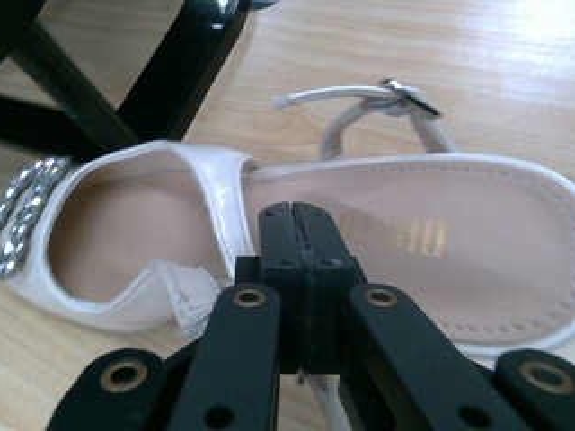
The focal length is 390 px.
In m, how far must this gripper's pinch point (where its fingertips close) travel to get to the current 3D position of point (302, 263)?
0.03

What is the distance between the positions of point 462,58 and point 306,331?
0.565 ft

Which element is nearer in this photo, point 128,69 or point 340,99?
point 340,99

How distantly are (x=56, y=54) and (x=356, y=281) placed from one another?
0.428ft

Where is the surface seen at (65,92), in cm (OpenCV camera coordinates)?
(-8.5, -4.7, 14.3)

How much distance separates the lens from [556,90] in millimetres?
178

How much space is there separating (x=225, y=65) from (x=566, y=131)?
16.9 centimetres

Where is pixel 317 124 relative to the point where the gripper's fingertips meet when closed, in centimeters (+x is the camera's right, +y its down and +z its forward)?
(1.4, -5.1, 8.2)

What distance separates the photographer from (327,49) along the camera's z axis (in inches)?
8.41

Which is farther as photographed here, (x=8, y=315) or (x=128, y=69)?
(x=128, y=69)

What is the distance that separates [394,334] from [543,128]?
0.501ft

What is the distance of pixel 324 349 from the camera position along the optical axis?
80 mm

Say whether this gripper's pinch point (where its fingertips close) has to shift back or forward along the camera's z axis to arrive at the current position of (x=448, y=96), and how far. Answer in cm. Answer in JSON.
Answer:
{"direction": "forward", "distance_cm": 7.5}

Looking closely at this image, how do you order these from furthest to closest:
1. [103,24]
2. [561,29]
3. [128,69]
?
[103,24] > [128,69] > [561,29]

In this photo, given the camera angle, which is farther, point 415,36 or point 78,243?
point 415,36

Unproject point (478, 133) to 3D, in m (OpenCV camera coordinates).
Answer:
(0.083, -0.036, 0.177)

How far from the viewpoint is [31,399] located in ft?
0.54

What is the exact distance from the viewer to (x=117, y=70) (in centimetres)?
23.9

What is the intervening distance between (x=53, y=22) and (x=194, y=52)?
142 millimetres

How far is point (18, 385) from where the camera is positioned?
168 millimetres

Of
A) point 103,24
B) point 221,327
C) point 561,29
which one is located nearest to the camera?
point 221,327

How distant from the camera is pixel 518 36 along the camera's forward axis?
0.635 ft

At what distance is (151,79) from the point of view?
0.21 meters

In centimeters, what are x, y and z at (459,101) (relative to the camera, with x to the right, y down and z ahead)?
(7.9, -5.3, 18.5)

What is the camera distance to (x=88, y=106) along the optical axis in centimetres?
15.3

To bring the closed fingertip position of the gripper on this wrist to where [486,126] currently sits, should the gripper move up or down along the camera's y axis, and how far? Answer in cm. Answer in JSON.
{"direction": "up", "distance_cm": 4.6}
